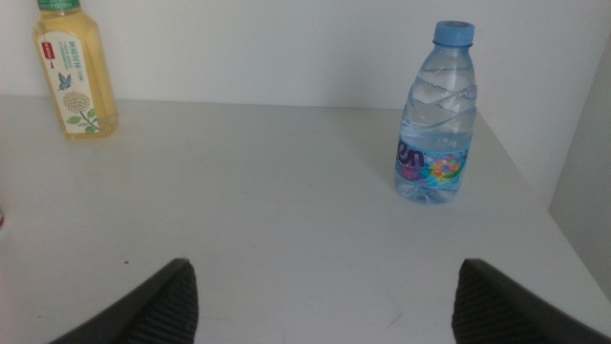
Checking alignment with the bottle located at (x=440, y=110): does the arm go left or right?
Answer:
right
To center the gripper on the blue cap located at (x=454, y=32), go left or right?
Answer:
right
How far to go forward till I'm level with the blue cap located at (x=454, y=32) in inches?
Answer:
10.4
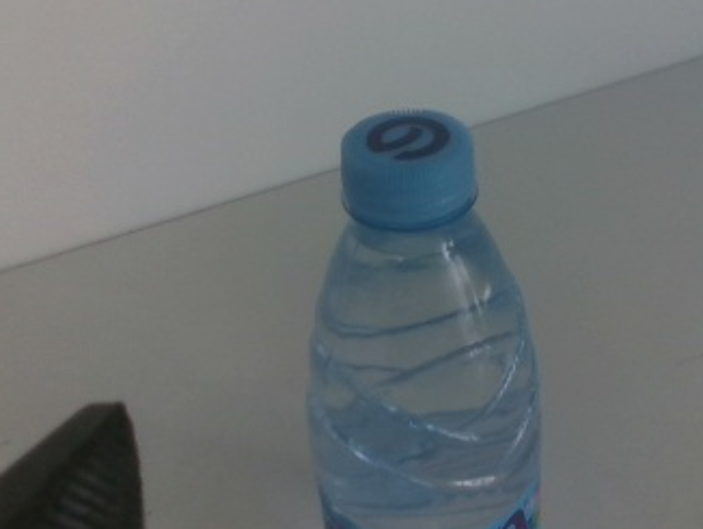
How far to go forward till I'm level with the bottle located at (x=423, y=417) in inches?
Answer:
4.3
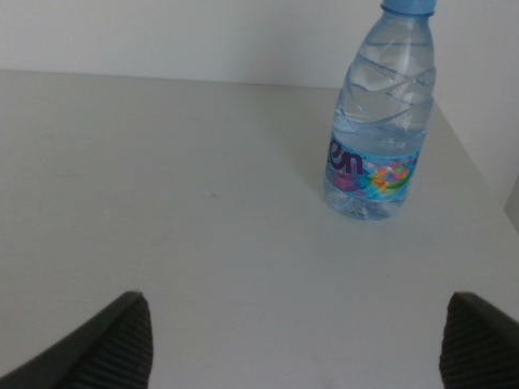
How far to go forward till I'm level with the bottle located at (x=385, y=96) in inches?
Answer:
8.6
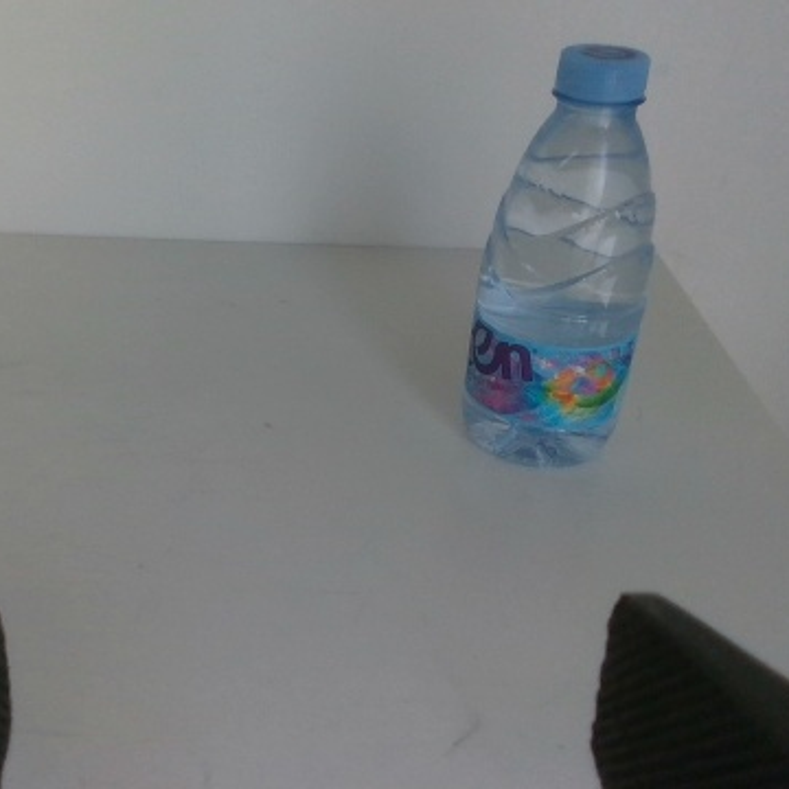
How far to go forward till I'm level with the blue cap located at (x=603, y=69) in inches?
Answer:
10.3
